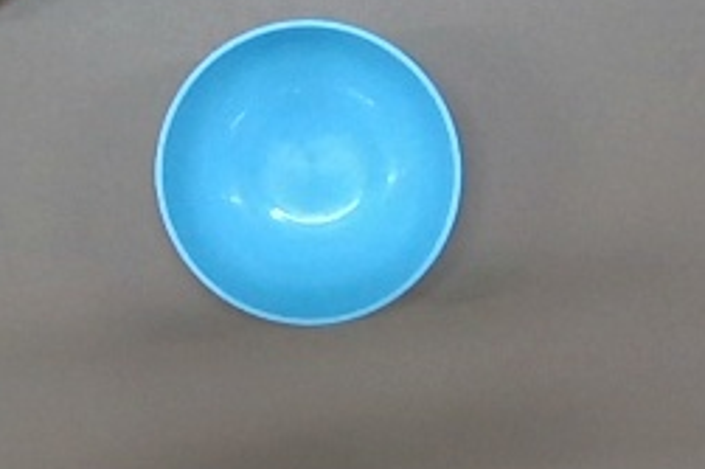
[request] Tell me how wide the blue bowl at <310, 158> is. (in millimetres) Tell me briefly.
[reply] Close to 134 mm.
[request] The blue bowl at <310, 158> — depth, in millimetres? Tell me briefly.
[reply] Looks like 512 mm.
